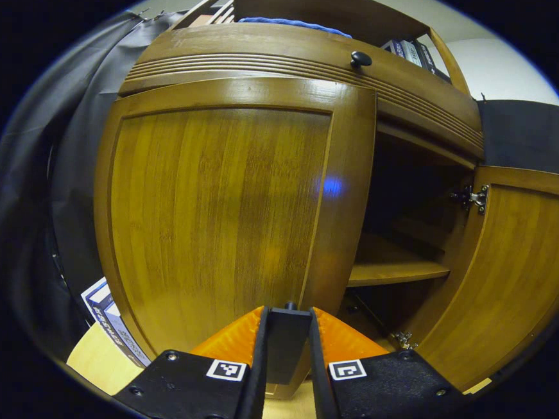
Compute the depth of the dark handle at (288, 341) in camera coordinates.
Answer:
Roughly 125 millimetres.
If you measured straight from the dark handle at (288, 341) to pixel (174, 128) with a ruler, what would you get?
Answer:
228 millimetres or so.
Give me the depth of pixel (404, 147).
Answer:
233 millimetres, roughly.
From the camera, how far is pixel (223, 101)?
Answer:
I'd say 153 millimetres.
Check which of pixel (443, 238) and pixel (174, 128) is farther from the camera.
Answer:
Pixel (443, 238) is the farther one.
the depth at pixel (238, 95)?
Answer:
It's about 151 millimetres away.
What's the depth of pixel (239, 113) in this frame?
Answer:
Its depth is about 157 millimetres.
